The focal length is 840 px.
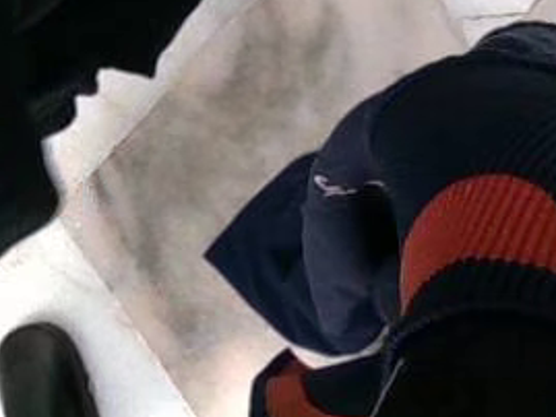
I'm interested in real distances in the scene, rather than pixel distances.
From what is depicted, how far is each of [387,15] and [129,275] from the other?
295 mm

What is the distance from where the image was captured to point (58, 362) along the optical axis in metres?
0.71

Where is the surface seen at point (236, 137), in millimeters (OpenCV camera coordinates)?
(-31, -57, 680)

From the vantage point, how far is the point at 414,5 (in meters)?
0.64

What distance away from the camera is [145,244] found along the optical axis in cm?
70.1

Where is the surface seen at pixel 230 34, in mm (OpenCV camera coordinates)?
(-36, -140, 681)

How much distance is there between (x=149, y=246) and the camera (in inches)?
27.56

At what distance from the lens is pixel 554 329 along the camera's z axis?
0.06 meters

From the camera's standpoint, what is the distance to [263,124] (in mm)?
674

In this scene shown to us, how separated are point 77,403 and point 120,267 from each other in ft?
0.37

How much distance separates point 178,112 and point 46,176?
1.604 ft

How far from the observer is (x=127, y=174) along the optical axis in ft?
2.31

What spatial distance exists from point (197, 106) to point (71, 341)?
21.8 centimetres

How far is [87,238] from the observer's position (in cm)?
71.5

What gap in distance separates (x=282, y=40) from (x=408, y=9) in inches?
4.07

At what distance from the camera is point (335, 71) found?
65.9 cm

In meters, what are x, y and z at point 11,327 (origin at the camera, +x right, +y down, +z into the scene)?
(-0.215, 0.097, 0.734)
